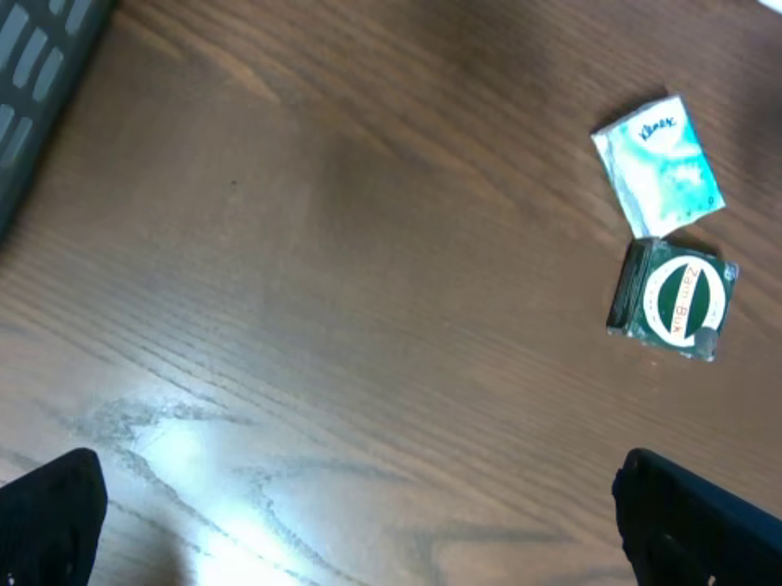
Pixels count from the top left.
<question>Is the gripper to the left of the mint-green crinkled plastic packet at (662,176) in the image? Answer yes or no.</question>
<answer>yes</answer>
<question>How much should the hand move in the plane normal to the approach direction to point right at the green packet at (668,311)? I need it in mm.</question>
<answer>194 mm to the right; 80 mm down</answer>
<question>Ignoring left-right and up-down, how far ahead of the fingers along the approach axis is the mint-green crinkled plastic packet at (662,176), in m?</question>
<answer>0.260 m</answer>
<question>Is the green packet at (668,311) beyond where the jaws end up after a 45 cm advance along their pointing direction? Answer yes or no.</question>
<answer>no</answer>
